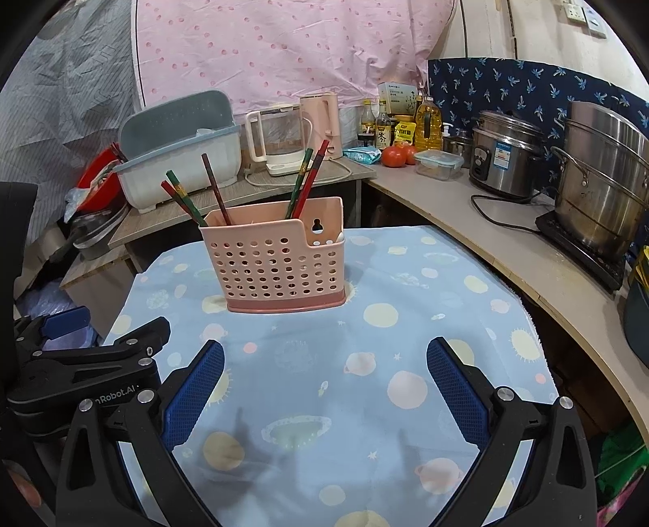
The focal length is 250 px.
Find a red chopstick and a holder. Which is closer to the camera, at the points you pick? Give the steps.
Red chopstick: at (325, 143), depth ≈ 27.8 cm
Holder: at (269, 266), depth ≈ 31.8 cm
Depths: 27.8 < 31.8
Answer: red chopstick
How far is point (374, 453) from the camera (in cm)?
20.0
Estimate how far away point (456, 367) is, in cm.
7.7
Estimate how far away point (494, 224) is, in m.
0.486
